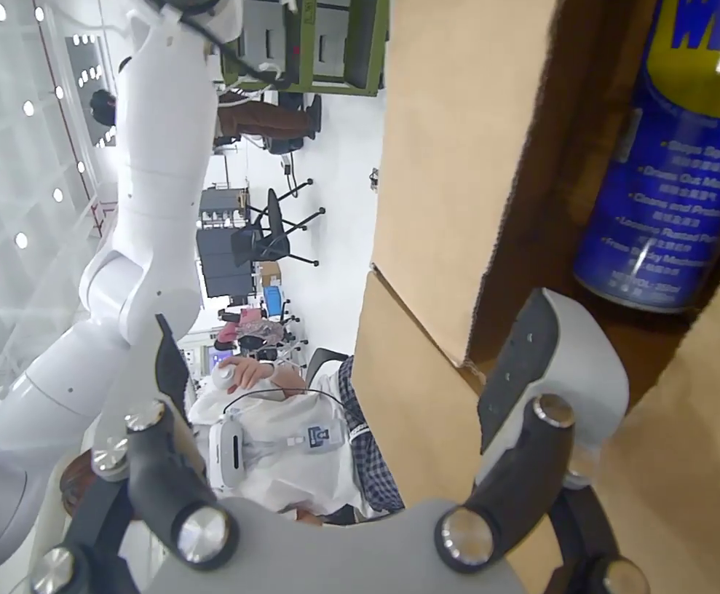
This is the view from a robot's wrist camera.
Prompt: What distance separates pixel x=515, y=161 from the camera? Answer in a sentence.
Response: From the lens, pixel x=515, y=161 is about 0.13m away.

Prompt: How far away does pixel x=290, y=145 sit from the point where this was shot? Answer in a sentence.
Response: The range from the camera to pixel x=290, y=145 is 2.94m.

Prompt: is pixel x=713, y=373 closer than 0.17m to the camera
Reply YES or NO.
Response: YES

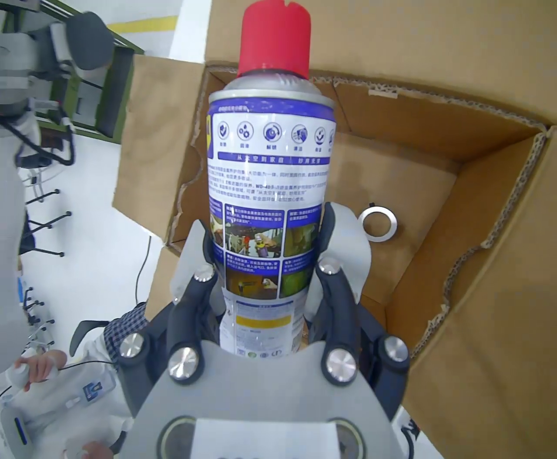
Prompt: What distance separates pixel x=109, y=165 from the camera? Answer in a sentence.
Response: From the lens, pixel x=109, y=165 is about 1.65m away.

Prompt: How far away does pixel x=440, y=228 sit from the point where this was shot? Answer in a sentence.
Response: The range from the camera to pixel x=440, y=228 is 0.23m.

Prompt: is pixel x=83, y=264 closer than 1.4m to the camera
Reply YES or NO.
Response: NO

